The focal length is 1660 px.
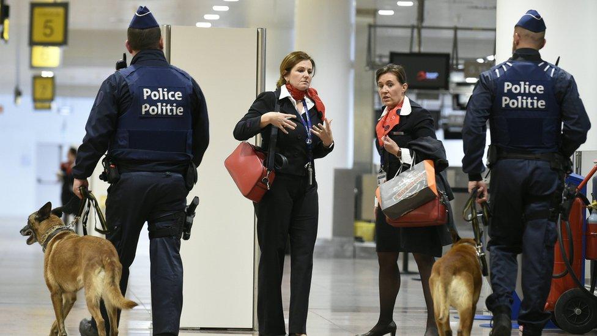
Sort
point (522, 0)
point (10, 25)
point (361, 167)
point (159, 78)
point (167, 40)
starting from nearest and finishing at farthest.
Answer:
point (159, 78), point (167, 40), point (522, 0), point (361, 167), point (10, 25)

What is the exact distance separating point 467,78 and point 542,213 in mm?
26467

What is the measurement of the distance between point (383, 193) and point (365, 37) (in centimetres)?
1943

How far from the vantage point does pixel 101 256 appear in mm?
8098

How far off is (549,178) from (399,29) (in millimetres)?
24589

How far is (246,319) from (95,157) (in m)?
3.14

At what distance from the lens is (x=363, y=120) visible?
29.5 meters

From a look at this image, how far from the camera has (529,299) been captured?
8.83m

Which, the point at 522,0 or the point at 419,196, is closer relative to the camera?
the point at 419,196

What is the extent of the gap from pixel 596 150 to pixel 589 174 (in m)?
1.91

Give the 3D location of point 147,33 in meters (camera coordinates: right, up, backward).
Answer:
(-0.79, 0.70, -8.68)

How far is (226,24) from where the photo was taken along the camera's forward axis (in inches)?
1253

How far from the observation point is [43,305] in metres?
13.8

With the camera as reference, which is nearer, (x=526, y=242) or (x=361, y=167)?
(x=526, y=242)

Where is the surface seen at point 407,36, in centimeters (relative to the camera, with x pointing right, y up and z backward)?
(225, 273, -3446)

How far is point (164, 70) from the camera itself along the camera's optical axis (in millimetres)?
8622

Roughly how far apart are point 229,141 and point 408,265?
13.3 metres

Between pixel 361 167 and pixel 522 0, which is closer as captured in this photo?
pixel 522 0

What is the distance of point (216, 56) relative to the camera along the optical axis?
11.2m

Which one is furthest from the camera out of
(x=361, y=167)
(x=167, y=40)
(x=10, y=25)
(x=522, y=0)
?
(x=10, y=25)

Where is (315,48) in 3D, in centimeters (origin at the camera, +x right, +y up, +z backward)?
(28, 188, -2621)

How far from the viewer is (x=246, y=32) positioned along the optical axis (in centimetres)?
1118

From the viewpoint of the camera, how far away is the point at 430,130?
993cm
